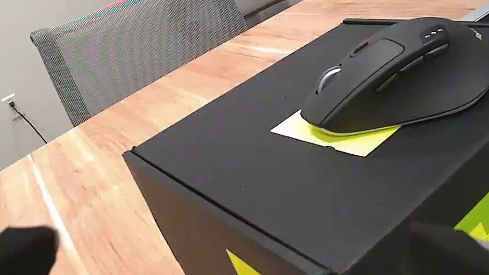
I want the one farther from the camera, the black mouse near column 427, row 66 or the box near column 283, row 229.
The black mouse.

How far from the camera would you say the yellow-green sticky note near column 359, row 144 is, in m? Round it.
0.26 m.

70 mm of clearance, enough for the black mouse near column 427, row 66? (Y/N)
Y.

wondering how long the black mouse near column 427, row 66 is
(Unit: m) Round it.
0.09 m.

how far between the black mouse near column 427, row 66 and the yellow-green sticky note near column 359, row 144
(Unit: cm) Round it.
6 cm.

